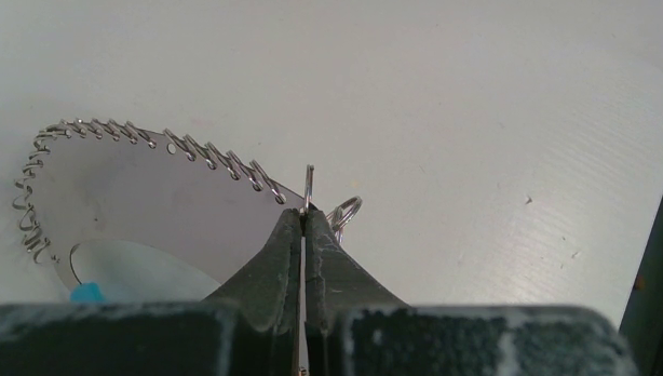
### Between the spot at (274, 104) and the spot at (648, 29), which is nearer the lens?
spot at (274, 104)

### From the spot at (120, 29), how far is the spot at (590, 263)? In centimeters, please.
30.6

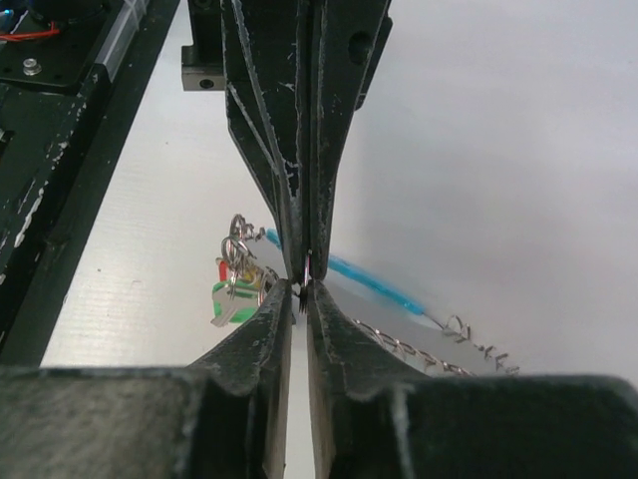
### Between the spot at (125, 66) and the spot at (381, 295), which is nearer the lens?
spot at (381, 295)

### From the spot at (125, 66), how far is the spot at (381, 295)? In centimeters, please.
30.6

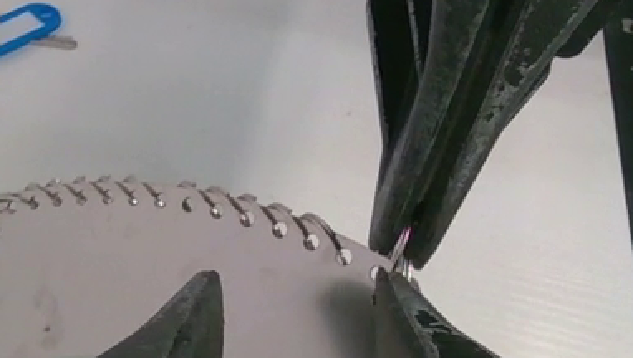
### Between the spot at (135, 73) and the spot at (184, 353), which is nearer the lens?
spot at (184, 353)

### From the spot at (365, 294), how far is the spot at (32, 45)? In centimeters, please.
24.5

